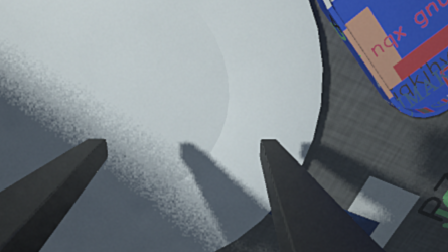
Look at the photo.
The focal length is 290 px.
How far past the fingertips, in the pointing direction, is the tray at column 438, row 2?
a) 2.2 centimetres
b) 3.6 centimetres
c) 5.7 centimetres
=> c) 5.7 centimetres
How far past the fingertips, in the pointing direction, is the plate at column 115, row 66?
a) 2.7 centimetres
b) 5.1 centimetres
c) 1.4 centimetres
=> b) 5.1 centimetres
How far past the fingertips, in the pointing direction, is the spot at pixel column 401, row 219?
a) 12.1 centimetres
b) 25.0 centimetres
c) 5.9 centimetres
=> c) 5.9 centimetres
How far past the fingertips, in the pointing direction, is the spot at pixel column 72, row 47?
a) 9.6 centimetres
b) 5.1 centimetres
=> b) 5.1 centimetres
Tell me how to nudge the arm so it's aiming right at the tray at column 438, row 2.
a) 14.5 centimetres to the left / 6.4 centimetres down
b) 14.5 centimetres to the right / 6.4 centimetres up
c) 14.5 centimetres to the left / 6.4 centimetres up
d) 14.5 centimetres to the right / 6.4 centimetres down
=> b) 14.5 centimetres to the right / 6.4 centimetres up
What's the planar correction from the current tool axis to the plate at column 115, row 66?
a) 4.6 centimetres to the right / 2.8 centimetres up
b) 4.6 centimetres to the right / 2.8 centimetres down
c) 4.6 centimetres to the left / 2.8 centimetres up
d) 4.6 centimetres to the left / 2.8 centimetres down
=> c) 4.6 centimetres to the left / 2.8 centimetres up
